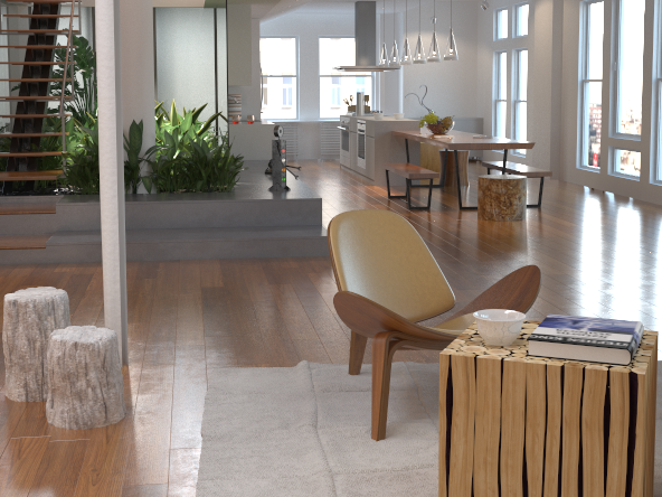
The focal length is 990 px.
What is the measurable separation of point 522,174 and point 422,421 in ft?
22.2

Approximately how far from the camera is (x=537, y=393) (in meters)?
2.71

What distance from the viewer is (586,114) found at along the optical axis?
41.4ft

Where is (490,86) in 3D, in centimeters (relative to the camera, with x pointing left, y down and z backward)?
(-264, -268, -1631)

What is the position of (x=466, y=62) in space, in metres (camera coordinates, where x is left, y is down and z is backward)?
(-2.35, -3.21, -16.96)

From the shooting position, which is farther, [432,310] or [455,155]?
[455,155]

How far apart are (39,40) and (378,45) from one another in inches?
325

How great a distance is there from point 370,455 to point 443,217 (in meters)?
6.29

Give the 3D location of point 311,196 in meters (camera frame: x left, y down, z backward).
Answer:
(0.16, -0.43, -8.11)

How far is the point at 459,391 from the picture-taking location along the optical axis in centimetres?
279

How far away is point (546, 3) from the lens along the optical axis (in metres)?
13.3

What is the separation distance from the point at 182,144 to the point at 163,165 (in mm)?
438

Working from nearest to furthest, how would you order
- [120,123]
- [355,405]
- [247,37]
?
1. [355,405]
2. [120,123]
3. [247,37]

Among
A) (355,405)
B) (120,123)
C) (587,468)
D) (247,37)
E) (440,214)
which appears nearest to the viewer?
(587,468)

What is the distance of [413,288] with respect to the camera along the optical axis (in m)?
4.18

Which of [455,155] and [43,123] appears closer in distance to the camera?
[43,123]

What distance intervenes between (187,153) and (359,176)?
542 centimetres

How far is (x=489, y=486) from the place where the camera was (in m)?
2.80

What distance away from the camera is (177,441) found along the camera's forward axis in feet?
11.8

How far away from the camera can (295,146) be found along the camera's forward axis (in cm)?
1722

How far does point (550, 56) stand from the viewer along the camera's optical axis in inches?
520

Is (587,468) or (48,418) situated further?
(48,418)

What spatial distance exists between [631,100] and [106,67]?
27.4 ft
